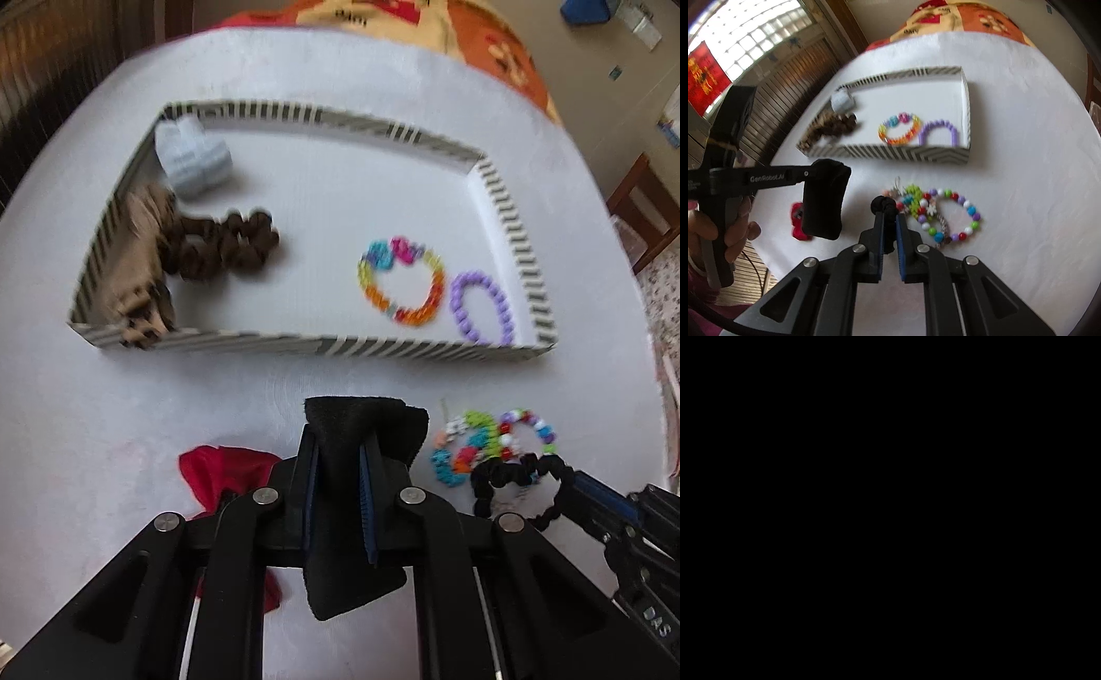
> How far does the black scrunchie at pixel (885, 206) lie from the point of view of this shot? [centimetres]
roughly 12.8 centimeters
> please estimate depth for the surface at (823, 121)
[centimetres]
roughly 31.6 centimeters
> Find out if the surface at (995, 107) is farther than 50 centimeters from the camera
no
> distance the surface at (995, 107) and the striped tray at pixel (894, 153)
[centimetres]
roughly 20.3 centimeters
> I need the actual distance from the surface at (956, 85) to the black scrunchie at pixel (885, 206), not the on-screen one. [centimetres]
roughly 29.7 centimeters
> What's the depth of the surface at (996, 94) in this frame? [centimetres]
roughly 22.5 centimeters
> If I'm looking through this camera, how far away is the striped tray at pixel (894, 153)? [centimetres]
roughly 21.5 centimeters
> Estimate depth: the surface at (956, 85). [centimetres]
roughly 27.0 centimeters
